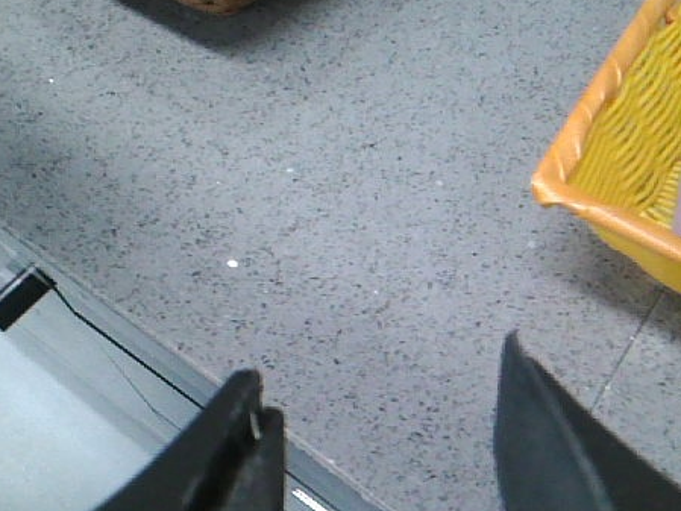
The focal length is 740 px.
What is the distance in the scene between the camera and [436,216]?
377 mm

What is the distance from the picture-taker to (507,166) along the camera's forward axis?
1.275 feet

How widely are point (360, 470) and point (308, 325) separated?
0.233 ft

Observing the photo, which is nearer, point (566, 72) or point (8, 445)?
point (566, 72)

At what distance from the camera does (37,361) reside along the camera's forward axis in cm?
134.6

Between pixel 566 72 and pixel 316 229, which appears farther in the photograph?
pixel 566 72

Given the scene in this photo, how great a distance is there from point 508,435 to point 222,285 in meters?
0.274

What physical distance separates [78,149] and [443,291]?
221mm

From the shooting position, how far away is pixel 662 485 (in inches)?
3.05

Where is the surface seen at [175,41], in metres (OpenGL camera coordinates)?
(-0.103, 0.133, -0.464)

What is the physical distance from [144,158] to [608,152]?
0.244 m

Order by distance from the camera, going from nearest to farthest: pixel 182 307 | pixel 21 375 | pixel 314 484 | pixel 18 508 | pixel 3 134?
pixel 314 484
pixel 182 307
pixel 3 134
pixel 18 508
pixel 21 375

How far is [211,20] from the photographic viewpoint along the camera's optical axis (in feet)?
1.547

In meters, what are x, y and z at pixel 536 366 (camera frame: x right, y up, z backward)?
(0.029, -0.016, -0.110)

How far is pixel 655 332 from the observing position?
33.2 centimetres

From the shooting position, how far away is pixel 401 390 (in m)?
0.329

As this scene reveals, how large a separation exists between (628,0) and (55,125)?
0.351 m

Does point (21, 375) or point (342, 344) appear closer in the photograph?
point (342, 344)

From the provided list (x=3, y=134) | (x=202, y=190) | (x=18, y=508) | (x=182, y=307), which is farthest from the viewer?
(x=18, y=508)

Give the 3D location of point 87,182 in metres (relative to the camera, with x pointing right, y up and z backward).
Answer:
(-0.136, 0.040, -0.409)

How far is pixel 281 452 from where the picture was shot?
0.117 meters

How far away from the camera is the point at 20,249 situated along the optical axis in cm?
41.0

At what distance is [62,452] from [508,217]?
1.083 meters
